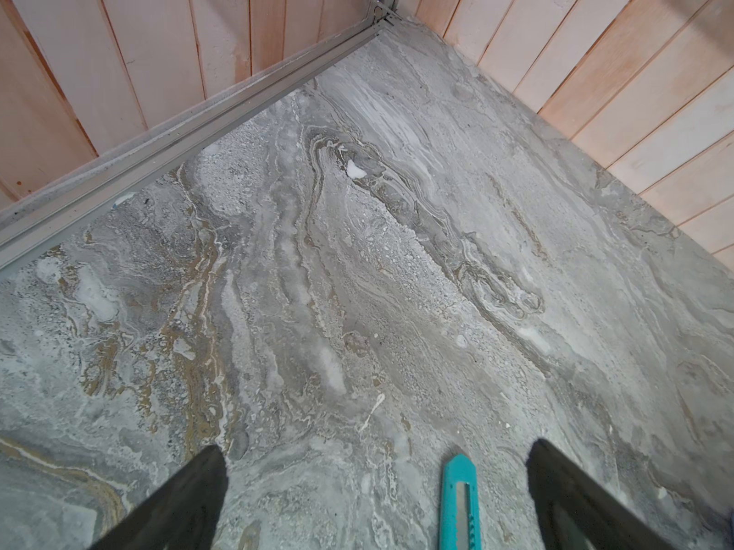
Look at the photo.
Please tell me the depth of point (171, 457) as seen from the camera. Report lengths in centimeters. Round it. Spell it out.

eighteen centimetres

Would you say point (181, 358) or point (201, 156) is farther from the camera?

point (201, 156)

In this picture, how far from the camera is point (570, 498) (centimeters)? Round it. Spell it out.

seven centimetres

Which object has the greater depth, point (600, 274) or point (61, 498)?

point (600, 274)

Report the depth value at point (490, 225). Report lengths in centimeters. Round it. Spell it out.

thirty-three centimetres

